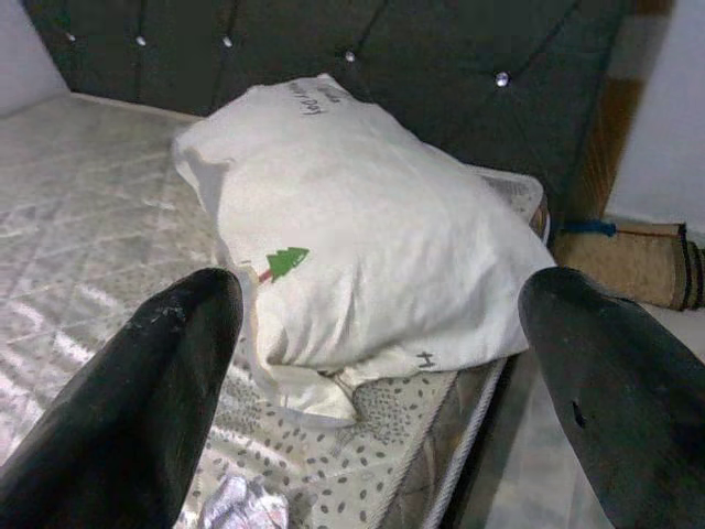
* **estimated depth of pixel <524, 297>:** 10.5 centimeters
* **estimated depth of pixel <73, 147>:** 97.6 centimeters
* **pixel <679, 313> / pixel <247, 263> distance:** 98.5 centimeters
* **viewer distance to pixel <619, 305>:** 7.7 centimeters
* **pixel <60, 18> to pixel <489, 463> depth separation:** 25.5 centimeters
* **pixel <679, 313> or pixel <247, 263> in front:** Pixel <247, 263>
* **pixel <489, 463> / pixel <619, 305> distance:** 83.2 centimeters
